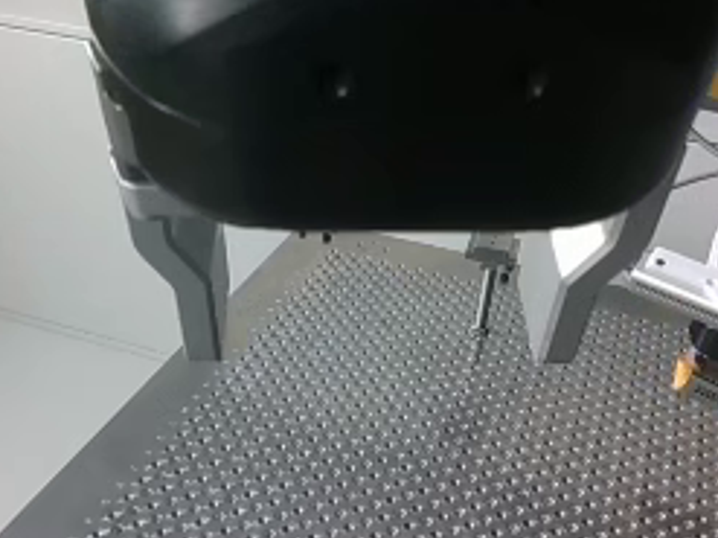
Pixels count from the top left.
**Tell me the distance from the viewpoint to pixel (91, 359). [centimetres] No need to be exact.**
192 cm

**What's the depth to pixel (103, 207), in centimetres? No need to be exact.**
179 cm

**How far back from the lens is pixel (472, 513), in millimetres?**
661 mm

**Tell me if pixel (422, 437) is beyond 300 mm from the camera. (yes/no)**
yes

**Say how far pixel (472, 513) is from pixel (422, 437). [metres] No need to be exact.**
0.09 m

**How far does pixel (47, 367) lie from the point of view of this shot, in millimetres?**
1878 mm

